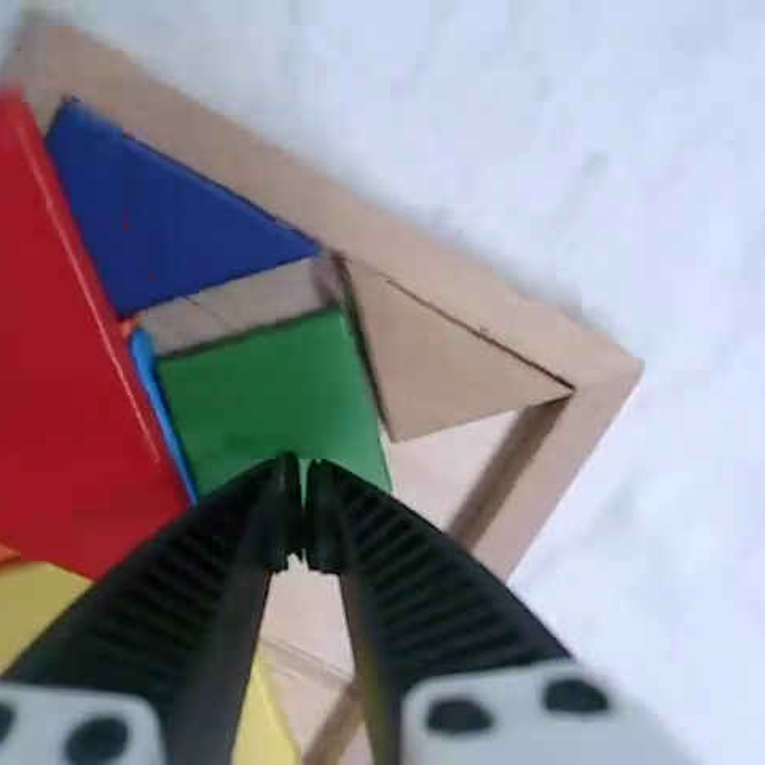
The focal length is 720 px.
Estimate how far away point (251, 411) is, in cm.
13.8
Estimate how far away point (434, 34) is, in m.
0.127
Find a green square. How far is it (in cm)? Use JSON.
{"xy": [254, 397], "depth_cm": 13.7}
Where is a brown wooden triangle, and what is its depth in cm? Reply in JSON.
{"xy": [442, 375], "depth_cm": 13.5}
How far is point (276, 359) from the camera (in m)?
0.135
